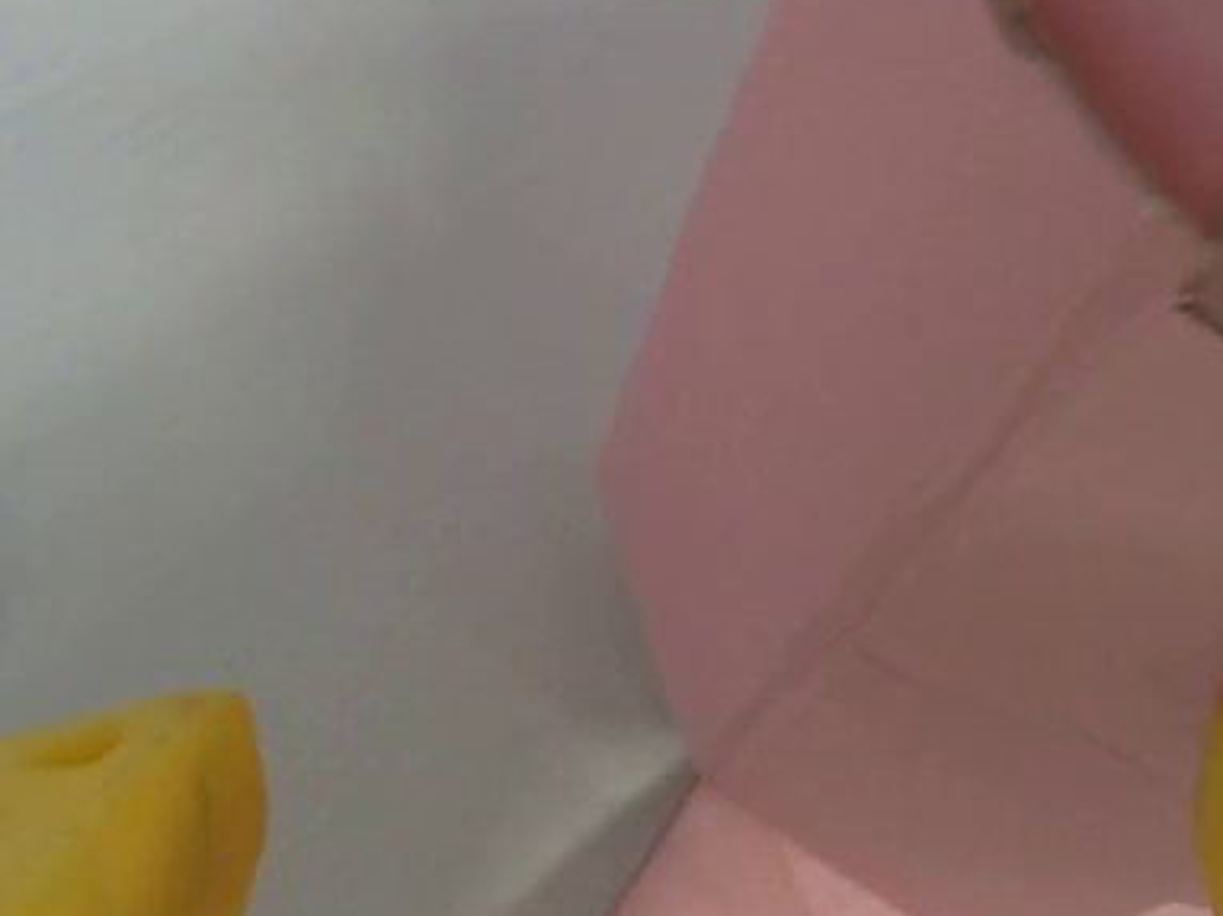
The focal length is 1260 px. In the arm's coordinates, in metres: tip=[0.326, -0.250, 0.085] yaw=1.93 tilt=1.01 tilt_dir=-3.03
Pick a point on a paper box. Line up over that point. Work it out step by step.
Paper box: at (997, 466)
Where the gripper would land: (513, 837)
Offset right in the image ≈ 0.011 m
Offset up in the image ≈ 0.017 m
Image right, in the arm's axes = (cos(yaw), sin(yaw)) = (cos(1.93), sin(1.93)) = (-0.352, 0.936)
Image up, in the arm's axes = (-sin(yaw), cos(yaw)) = (-0.936, -0.352)
Move = offset right × image right + offset up × image up = 0.011 × (-0.352, 0.936) + 0.017 × (-0.936, -0.352) = (-0.020, 0.004) m
Target = tip + move = (0.326, -0.250) + (-0.020, 0.004) = (0.306, -0.246) m
Distance to move = √((-0.020)² + 0.004²) = 0.02040 m
Lined up before the move (within 0.02 m)? 0.02040 ≥ 0.02, so no
